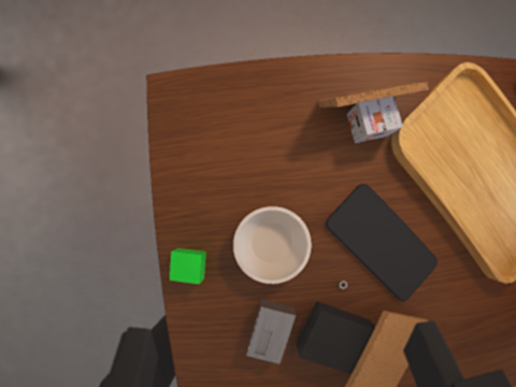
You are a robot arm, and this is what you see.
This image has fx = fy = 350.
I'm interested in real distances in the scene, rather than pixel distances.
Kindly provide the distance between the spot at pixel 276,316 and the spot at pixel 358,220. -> about 15 centimetres
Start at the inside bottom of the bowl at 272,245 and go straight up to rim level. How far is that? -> about 3 centimetres
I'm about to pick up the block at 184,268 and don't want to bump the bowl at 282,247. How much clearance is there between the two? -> about 4 centimetres
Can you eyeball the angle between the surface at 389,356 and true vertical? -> about 61 degrees
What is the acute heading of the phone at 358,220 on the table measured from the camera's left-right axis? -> about 44 degrees
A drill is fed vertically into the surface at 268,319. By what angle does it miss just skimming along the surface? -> about 90 degrees
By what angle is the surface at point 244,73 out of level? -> about 0 degrees
